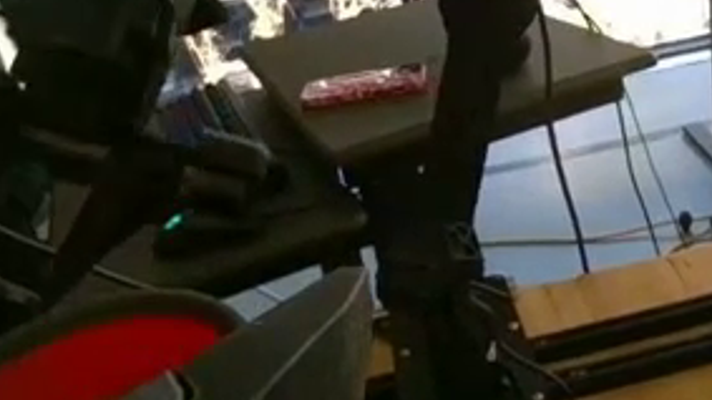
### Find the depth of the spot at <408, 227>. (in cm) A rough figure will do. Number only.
69

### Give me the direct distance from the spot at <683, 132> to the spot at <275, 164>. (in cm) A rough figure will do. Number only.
231

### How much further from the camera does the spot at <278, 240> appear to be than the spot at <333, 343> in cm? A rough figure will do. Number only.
87

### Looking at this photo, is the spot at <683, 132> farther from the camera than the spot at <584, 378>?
yep

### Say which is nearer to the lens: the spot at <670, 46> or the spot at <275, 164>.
spot at <275, 164>

